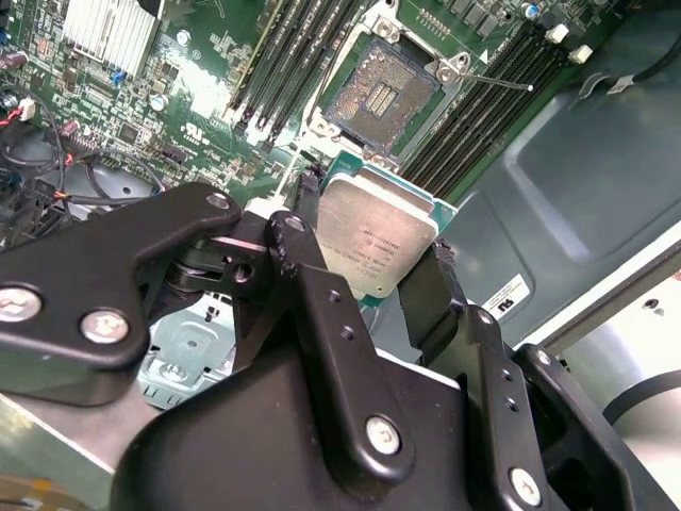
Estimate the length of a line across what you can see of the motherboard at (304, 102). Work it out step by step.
Physical size ≈ 32.7 cm
Edges: (46, 102), (545, 102)
Apparent size = 545 − 46 = 499 px
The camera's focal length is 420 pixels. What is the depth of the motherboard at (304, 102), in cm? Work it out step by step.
Distance = focal length × physical size ÷ apparent size = 420 × 32.7 ÷ 499 = 27.5 cm
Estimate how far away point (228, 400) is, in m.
0.064
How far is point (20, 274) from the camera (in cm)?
6.2
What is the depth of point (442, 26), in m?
0.246
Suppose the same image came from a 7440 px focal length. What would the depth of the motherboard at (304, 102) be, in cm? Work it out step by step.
Distance = focal length × physical size ÷ apparent size = 7440 × 32.7 ÷ 499 = 487.6 cm
